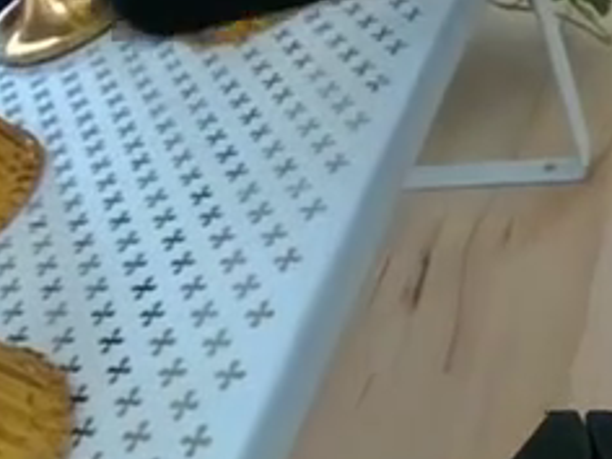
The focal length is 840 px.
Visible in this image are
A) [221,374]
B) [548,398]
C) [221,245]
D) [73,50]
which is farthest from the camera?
[73,50]

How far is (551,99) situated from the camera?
0.465 m

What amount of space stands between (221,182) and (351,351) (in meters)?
0.158

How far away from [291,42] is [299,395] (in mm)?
144

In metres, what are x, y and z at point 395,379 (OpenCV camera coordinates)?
(0.039, 0.066, 0.369)

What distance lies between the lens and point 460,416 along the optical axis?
0.338 metres

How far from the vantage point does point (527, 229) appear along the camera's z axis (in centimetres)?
39.9

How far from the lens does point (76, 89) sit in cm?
34.2

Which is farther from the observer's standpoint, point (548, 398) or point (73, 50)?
point (73, 50)

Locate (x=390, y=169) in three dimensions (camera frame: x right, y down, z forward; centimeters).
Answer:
(2.4, -1.6, 23.7)

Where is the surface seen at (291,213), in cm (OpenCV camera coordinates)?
(-0.3, -0.4, 23.2)

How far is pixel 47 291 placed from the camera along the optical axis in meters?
0.257

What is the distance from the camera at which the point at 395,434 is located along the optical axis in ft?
1.139

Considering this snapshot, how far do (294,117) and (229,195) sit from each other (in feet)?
0.110

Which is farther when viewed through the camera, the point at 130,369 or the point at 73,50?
the point at 73,50

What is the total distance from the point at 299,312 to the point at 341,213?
0.031 metres

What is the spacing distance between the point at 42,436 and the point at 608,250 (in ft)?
0.835

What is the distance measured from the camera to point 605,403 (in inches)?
12.12

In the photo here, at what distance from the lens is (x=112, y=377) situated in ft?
0.721

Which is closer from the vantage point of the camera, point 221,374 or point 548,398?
point 221,374

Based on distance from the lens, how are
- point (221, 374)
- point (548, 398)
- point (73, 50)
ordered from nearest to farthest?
point (221, 374), point (548, 398), point (73, 50)

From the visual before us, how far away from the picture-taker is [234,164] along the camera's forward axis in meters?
0.262
